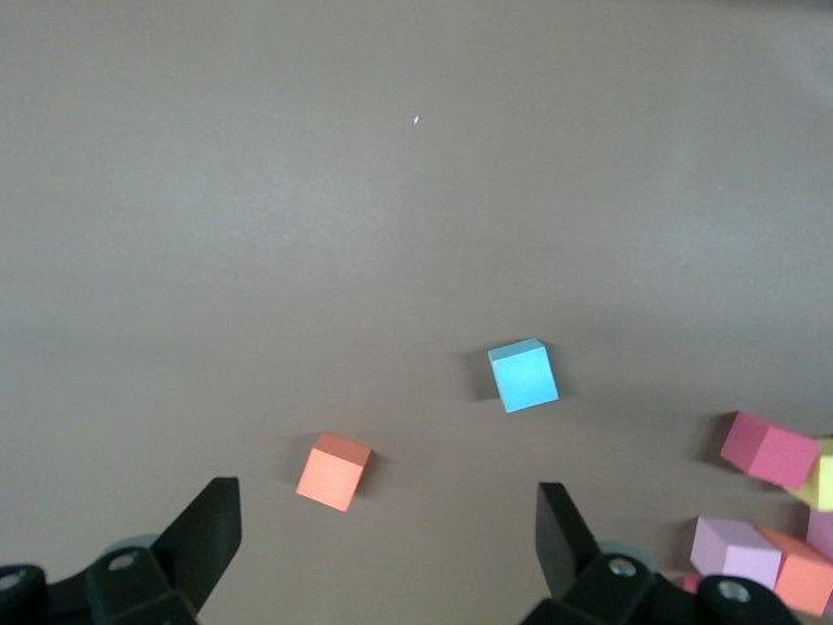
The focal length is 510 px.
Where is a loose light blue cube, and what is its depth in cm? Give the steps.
Position in the image: (523, 375)
Opposite edges: (514, 343), (533, 407)
Apparent size = sqrt((533 - 514)**2 + (407 - 343)**2) = 67 px
True size ~ 7.4 cm
Distance from the camera = focal length * true size / apparent size = 510 * 7.4 / 67 = 56.3 cm
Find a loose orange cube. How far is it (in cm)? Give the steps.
Position in the image: (333, 470)
Opposite edges: (320, 503), (346, 439)
Apparent size = sqrt((346 - 320)**2 + (503 - 439)**2) = 69 px
True size ~ 7.9 cm
Distance from the camera = focal length * true size / apparent size = 510 * 7.9 / 69 = 58.4 cm
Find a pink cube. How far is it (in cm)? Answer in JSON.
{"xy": [734, 547], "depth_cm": 56.2}
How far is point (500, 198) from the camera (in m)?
0.588
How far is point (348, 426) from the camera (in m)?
0.632
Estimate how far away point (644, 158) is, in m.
0.574
